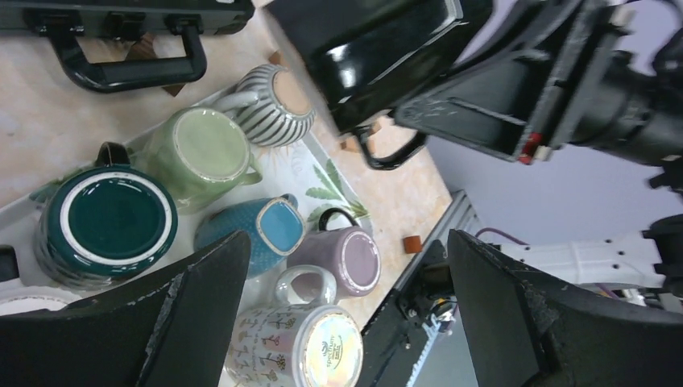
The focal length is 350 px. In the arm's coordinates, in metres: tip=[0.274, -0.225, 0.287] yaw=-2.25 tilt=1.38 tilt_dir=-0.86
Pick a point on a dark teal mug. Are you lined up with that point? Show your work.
Dark teal mug: pixel (109, 218)
Going straight down, the gripper lands at: (153, 303)
Offset right in the image ≈ -0.066 m
Offset up in the image ≈ 0.043 m
Image right, in the arm's axes = (cos(yaw), sin(yaw)) = (cos(-2.25), sin(-2.25)) = (-0.628, -0.778)
Image up, in the arm's axes = (-sin(yaw), cos(yaw)) = (0.778, -0.628)
Move = offset right * image right + offset up * image up = -0.066 * (-0.628, -0.778) + 0.043 * (0.778, -0.628) = (0.075, 0.024) m
Target = tip + move = (0.274, -0.225) + (0.075, 0.024) = (0.349, -0.201) m
Length of the move = sqrt(0.075^2 + 0.024^2) = 0.079 m
Lined up (within 0.02 m)? 0.079 >= 0.02, so no
